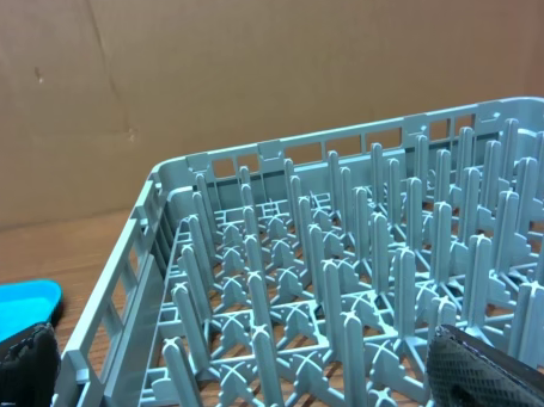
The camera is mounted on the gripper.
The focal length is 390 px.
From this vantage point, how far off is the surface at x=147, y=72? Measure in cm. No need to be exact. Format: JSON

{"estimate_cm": 54}

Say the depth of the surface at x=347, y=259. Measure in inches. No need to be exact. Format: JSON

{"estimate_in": 17}

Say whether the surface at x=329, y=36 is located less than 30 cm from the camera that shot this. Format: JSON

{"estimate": false}

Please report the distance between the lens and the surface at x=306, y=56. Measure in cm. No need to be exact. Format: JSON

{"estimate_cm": 55}

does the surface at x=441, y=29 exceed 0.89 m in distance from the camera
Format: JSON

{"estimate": false}

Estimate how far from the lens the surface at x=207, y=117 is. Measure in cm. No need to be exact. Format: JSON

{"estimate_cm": 57}

